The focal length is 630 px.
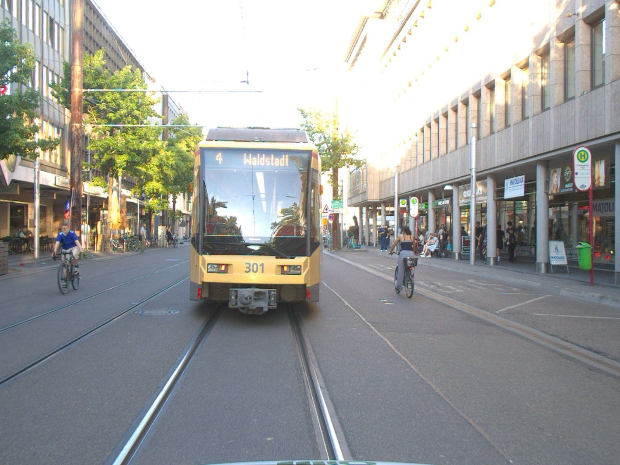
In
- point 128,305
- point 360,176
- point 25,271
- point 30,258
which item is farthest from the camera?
point 360,176

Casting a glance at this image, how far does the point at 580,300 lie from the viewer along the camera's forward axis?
14697mm

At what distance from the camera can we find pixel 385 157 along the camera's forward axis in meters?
51.4

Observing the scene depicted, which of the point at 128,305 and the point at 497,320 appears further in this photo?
the point at 128,305

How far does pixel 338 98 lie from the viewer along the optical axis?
53.4 m

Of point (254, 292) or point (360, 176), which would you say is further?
point (360, 176)

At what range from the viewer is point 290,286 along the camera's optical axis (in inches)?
426

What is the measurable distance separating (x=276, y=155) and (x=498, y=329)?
4.71 meters

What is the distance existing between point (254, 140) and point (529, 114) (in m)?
16.1

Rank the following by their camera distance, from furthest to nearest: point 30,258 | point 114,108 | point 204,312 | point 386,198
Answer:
point 386,198, point 114,108, point 30,258, point 204,312

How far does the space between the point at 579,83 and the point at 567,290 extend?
269 inches

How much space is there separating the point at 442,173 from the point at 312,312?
23.6 m

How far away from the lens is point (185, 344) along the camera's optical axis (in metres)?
8.48

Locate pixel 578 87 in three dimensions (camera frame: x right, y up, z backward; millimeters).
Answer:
(8138, 4189, -19168)

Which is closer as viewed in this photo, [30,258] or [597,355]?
[597,355]

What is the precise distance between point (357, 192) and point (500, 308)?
49019 millimetres

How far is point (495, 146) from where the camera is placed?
26.1m

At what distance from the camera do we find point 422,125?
127 feet

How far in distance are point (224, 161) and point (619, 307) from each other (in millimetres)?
8717

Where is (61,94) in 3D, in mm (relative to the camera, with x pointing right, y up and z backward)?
(-13993, 7408, -34784)

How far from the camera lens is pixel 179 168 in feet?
161

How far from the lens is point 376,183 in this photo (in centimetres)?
5327

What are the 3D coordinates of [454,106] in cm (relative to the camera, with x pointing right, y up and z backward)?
(737, 613, -3212)
